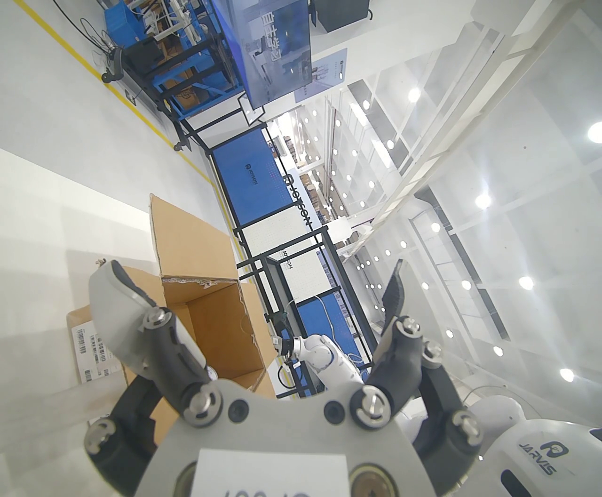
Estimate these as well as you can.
how far away is the box at <211, 301> from the camera in this shot
A rough figure will do. Don't use digits. fifty-nine centimetres
how far away is the spot at <150, 189> from the camera in this shot
A rough figure will do. Don't use digits. one hundred eighty centimetres
how far away is the spot at <395, 190> from the camera in this shot
A rough figure will do. Don't use digits. five hundred three centimetres
how far away is the spot at <503, 242> from the camera in this shot
A rough figure will do. Don't use digits. four hundred nine centimetres
how far away is the spot at <278, 216> from the camera in this shot
A rough figure will do. Don't use digits. three hundred forty-seven centimetres
how far away is the spot at <108, 251> from the camera in this shot
A rough figure will do. Don't use digits. forty-two centimetres
Depth reading at the spot at <394, 97>? A rough figure will do. Don't use digits. four hundred twenty centimetres
